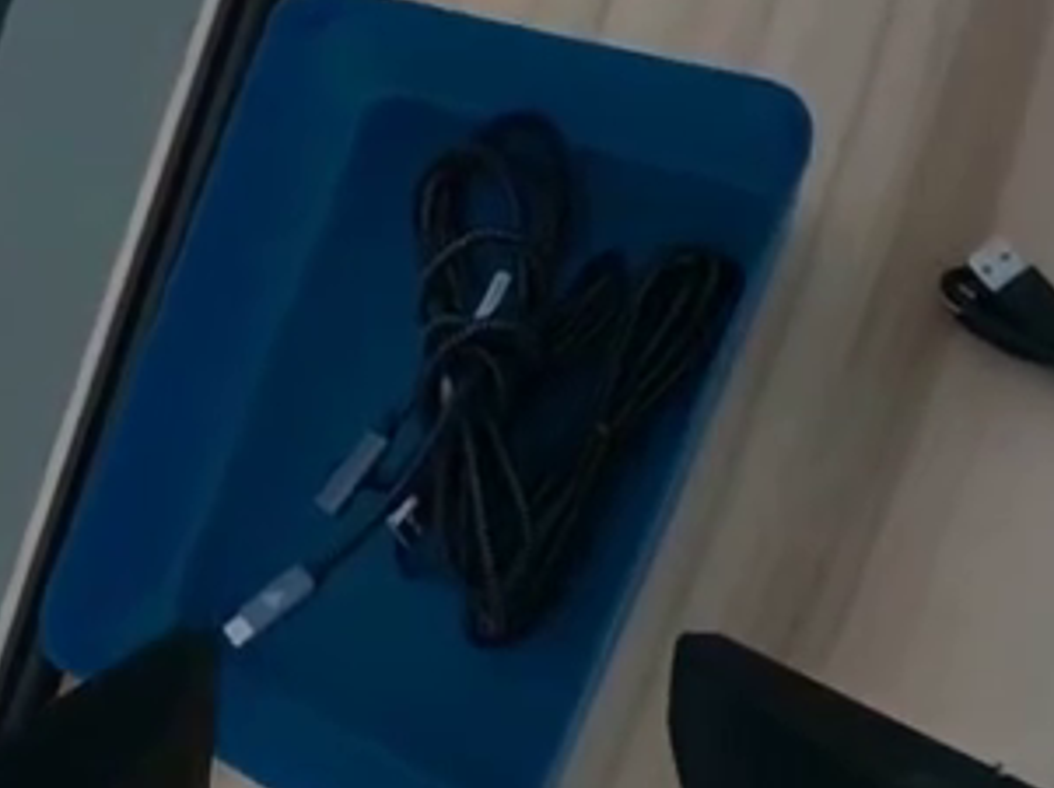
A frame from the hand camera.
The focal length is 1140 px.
In reality, the blue bin is nineteen centimetres wide.
Measured from the camera, the blue bin is forty-five centimetres away.
